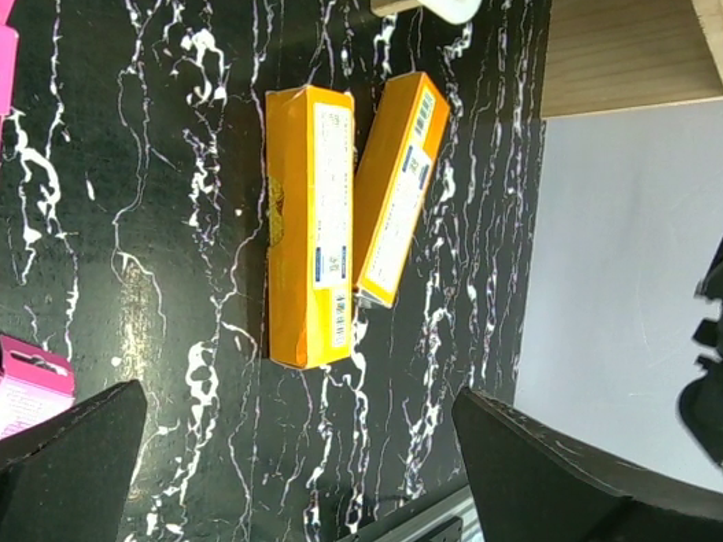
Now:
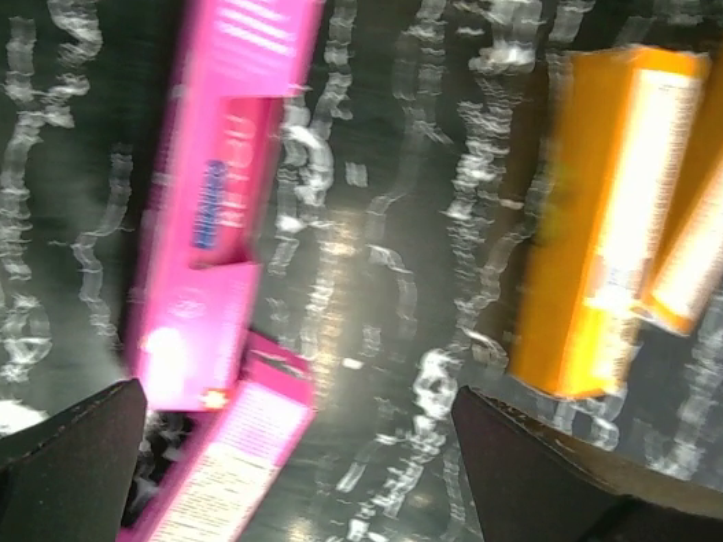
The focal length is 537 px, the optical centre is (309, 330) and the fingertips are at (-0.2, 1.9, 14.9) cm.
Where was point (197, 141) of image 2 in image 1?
out of view
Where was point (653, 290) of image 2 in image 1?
[368, 274]
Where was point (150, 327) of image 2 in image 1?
out of view
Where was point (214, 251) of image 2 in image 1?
out of view
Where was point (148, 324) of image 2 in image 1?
out of view
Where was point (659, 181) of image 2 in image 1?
[345, 187]
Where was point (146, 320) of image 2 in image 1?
out of view
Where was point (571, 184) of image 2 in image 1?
[280, 192]
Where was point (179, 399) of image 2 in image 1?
out of view
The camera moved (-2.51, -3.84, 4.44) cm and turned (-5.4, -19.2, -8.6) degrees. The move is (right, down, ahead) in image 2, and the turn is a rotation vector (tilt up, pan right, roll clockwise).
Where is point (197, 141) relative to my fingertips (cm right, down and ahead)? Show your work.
Same point in image 1: out of view, so can't triangulate
Estimated depth ≈ 18.3 cm
Right of the camera = (x - centre x) × depth / focal length = (197 - 309) × 18.3 / 537 = -3.8 cm
Down from the camera = (y - centre y) × depth / focal length = (141 - 330) × 18.3 / 537 = -6.4 cm
From the fingertips = (right, down, depth) - fingertips = (-3.8, -6.4, 18.3) - (-0.2, 1.9, 14.9) = (-3.6, -8.3, 3.4) cm
Between the fingers? no
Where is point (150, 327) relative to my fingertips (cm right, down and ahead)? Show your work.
Same point in image 1: out of view, so can't triangulate
Estimated depth ≈ 19.5 cm
Right of the camera = (x - centre x) × depth / focal length = (150 - 309) × 19.5 / 537 = -5.8 cm
Down from the camera = (y - centre y) × depth / focal length = (327 - 330) × 19.5 / 537 = -0.1 cm
From the fingertips = (right, down, depth) - fingertips = (-5.8, -0.1, 19.5) - (-0.2, 1.9, 14.9) = (-5.6, -2.0, 4.6) cm
Between the fingers? no
